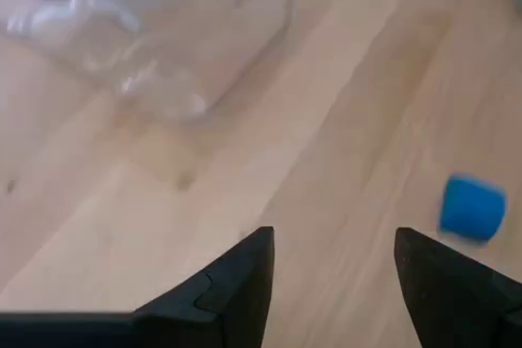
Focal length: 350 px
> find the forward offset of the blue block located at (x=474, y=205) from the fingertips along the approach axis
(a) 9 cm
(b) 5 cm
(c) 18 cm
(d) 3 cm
a
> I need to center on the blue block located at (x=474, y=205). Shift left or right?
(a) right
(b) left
a
